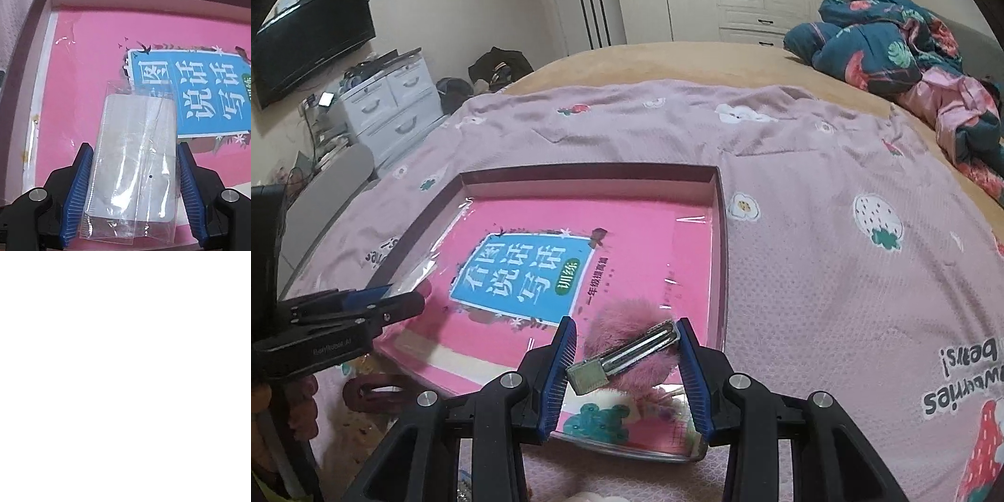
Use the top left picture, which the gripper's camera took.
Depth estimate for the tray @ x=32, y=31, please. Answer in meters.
0.169 m from the camera.
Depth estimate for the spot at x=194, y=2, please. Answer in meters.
0.226 m from the camera.
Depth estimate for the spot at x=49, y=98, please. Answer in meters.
0.173 m from the camera.
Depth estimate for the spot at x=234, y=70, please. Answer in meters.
0.203 m from the camera.
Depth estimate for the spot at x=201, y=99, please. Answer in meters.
0.185 m from the camera.
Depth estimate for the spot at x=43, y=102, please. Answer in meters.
0.171 m from the camera.
